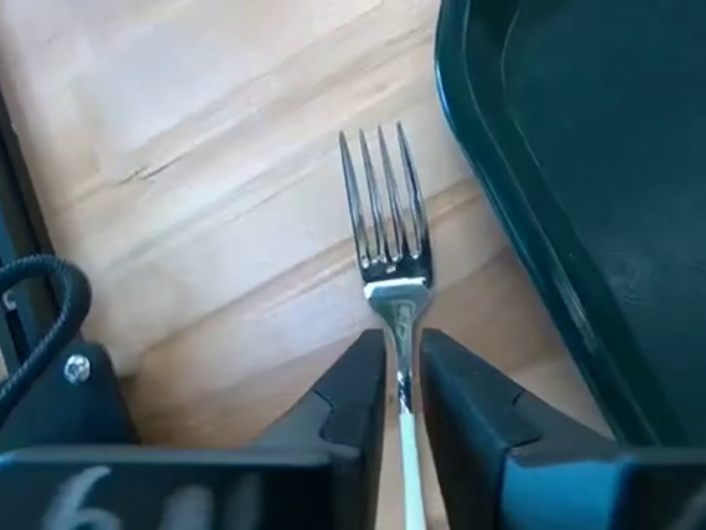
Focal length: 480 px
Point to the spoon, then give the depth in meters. Not visible
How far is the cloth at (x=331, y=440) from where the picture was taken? Not in view
Find the difference in distance from the camera, point (x=86, y=407) versus point (x=449, y=473). 0.090 m
depth of the wooden tabletop at (x=215, y=175) 0.191 m
